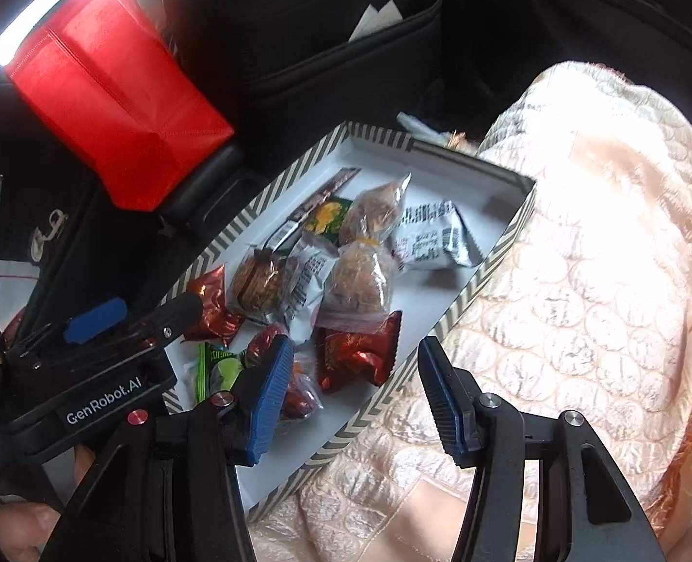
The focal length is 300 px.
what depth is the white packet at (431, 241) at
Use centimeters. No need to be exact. 20cm.
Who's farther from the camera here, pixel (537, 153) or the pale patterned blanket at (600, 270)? Pixel (537, 153).
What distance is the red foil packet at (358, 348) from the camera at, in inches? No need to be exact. 7in.
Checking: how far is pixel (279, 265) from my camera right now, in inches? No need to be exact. 9in.
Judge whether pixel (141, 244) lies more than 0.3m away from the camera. Yes.
